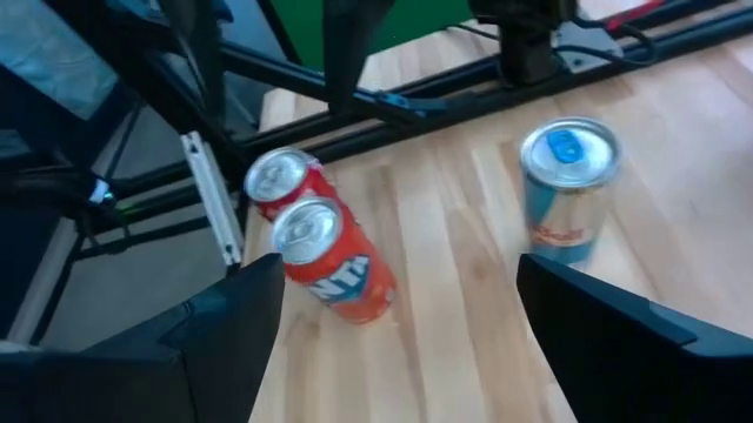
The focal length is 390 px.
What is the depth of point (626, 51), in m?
0.390
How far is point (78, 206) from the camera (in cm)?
51.5
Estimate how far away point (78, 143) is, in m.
2.268
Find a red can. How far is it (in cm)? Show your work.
Pixel: (286, 178)
Edge pixels: (245, 186), (327, 182)
Span in the image = sqrt((327 - 245)^2 + (186 - 182)^2) = 82 px
Physical span: about 6.6 cm
Distance = focal length * physical span / span in the image = 390 * 6.6 / 82 = 31.4 cm
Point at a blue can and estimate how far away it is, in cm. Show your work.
Pixel: (571, 148)
Edge pixels: (524, 179), (609, 198)
Span in the image = sqrt((609 - 524)^2 + (198 - 179)^2) = 87 px
Physical span: about 5.0 cm
Distance = focal length * physical span / span in the image = 390 * 5.0 / 87 = 22.4 cm
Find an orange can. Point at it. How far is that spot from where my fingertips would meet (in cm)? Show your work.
Where the fingertips would meet: pixel (412, 274), depth: about 10.9 cm
Orange can: pixel (335, 264), depth: about 26.1 cm
Forward = object depth - fingertip depth = 26.1 - 10.9 = 15.2 cm
Right of the fingertips: about -3.7 cm
Down from the fingertips: about 1.9 cm
Distance = sqrt(forward^2 + right^2 + down^2) = sqrt(15.2^2 + (-3.7)^2 + 1.9^2) = 15.8 cm
